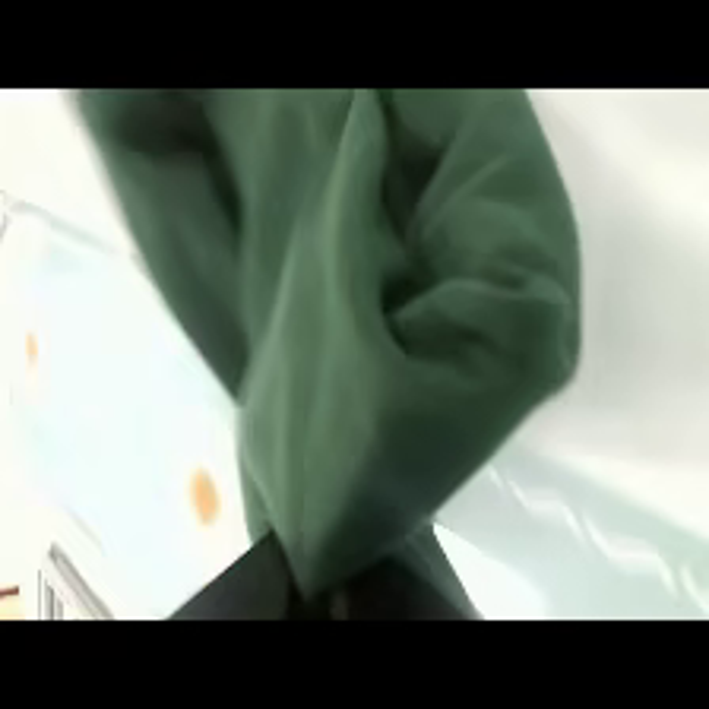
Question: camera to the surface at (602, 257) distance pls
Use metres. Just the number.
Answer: 0.233

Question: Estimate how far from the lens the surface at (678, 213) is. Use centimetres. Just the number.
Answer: 21.0

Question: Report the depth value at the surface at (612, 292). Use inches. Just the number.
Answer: 9.2

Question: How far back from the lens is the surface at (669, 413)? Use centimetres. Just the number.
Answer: 22.7

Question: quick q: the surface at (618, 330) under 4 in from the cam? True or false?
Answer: false

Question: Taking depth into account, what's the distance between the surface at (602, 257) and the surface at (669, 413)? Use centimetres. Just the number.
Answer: 5.3

